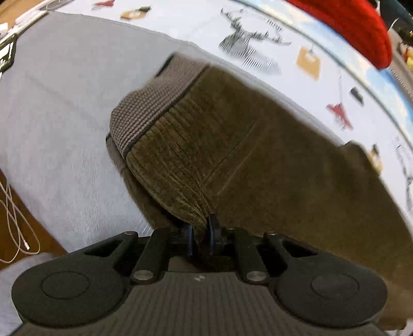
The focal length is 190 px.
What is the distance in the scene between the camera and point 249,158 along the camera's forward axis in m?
0.192

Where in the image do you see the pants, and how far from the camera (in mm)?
(258, 166), 194 mm

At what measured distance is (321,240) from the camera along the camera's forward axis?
19.3 centimetres

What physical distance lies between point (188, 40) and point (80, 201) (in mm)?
303

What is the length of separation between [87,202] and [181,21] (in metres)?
0.367

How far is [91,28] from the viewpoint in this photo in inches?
10.31

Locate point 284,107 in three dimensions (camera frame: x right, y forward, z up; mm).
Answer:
(104, 218, 81)

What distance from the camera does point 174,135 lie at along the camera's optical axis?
0.165 meters

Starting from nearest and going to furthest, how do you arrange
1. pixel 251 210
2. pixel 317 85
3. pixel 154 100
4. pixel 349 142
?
pixel 154 100
pixel 251 210
pixel 349 142
pixel 317 85

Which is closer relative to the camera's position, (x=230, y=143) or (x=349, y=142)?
(x=230, y=143)

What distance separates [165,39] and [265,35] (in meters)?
0.231

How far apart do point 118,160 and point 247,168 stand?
0.135 m

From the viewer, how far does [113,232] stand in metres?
0.174

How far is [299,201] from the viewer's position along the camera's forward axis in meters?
0.199

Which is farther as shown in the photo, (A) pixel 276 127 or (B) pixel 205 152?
(A) pixel 276 127

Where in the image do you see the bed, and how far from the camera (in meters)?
(65,103), 0.206 meters

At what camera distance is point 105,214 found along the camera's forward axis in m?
0.178

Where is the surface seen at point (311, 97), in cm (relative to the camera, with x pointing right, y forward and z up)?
(20.5, 29.8, 14.0)

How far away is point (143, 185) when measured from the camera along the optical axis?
0.499 feet
